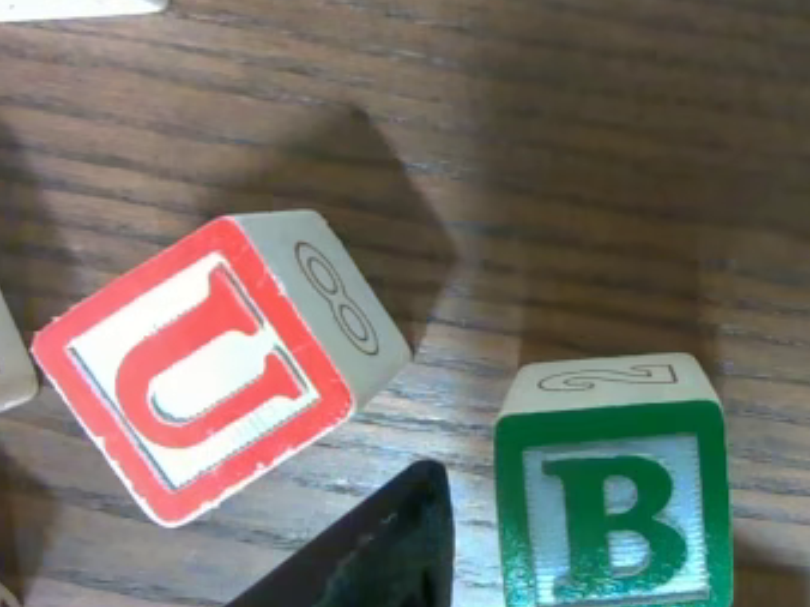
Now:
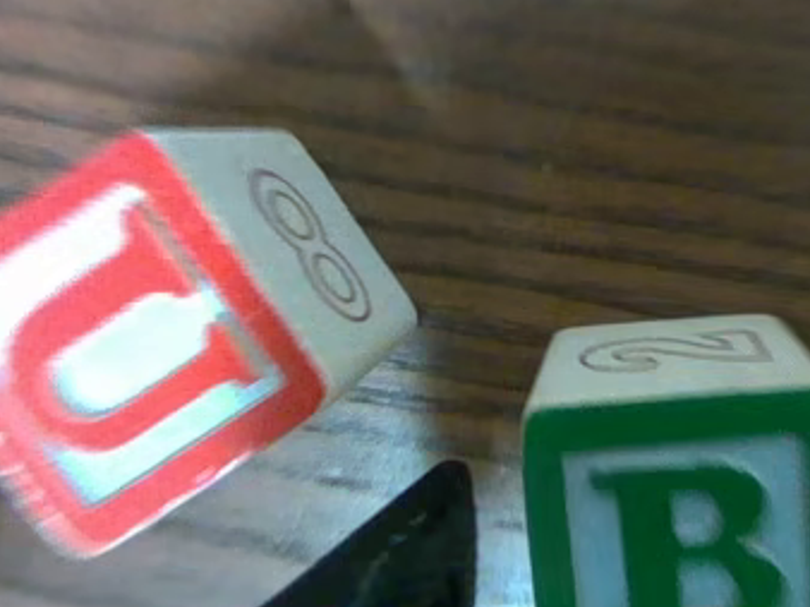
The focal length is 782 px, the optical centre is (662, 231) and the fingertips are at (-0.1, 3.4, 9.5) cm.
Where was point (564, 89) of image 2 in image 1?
[529, 180]
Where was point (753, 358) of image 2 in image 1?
[666, 382]
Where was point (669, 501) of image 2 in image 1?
[602, 483]
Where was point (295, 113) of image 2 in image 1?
[319, 197]
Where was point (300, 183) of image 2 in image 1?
[327, 251]
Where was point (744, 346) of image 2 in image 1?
[661, 374]
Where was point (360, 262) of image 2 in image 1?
[370, 311]
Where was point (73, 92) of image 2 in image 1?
[148, 178]
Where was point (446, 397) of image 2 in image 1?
[434, 419]
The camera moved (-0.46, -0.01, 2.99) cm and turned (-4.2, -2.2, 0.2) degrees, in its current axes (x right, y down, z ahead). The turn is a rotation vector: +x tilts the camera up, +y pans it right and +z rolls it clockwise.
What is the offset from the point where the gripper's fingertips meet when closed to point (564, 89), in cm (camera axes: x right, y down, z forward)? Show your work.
In image 1: (529, 180)
Lens distortion: small
Without the rotation = (529, 180) rotated by (4.2, 2.2, -0.2) degrees = (559, 123)
Parallax in y = 123 - 89 = 34 px
Pixels from centre = 123 - 231 = -108 px
Depth = (focal length · move down - pixels from centre · move ahead) / parallax = (782 · (-0.01) - (-108) · 2.99) / 34 = (-7.82 - (-322.92)) / 34 = 315.1 / 34 = 9.3 cm
Right of the camera = (x - centre x) · depth / focal length = (564 - 662) · 9.3 / 782 = -1.2 cm
Down from the camera = (y - centre y) · depth / focal length = (89 - 231) · 9.3 / 782 = -1.7 cm
Offset = (right, down, depth) - fingertips = (-1.2, -1.7, 9.3) - (-0.1, 3.4, 9.5) = (-1.1, -5.1, -0.2) cm
Between the fingers? no
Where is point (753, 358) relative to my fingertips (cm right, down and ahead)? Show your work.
In image 1: (666, 382)
Lens distortion: small
Without the rotation = (666, 382) rotated by (4.2, 2.2, -0.2) degrees = (696, 323)
Parallax in x = 696 - 753 = -57 px
Pixels from centre = 696 - 662 = 34 px
Depth = (focal length · move right - pixels from centre · move ahead) / parallax = (782 · (-0.46) - 34 · 2.99) / (-57) = (-359.72 - 101.66) / (-57) = -461.38 / (-57) = 8.1 cm
Right of the camera = (x - centre x) · depth / focal length = (753 - 662) · 8.1 / 782 = 0.9 cm
Down from the camera = (y - centre y) · depth / focal length = (358 - 231) · 8.1 / 782 = 1.3 cm
Offset = (right, down, depth) - fingertips = (0.9, 1.3, 8.1) - (-0.1, 3.4, 9.5) = (1.0, -2.1, -1.4) cm
Between the fingers? no
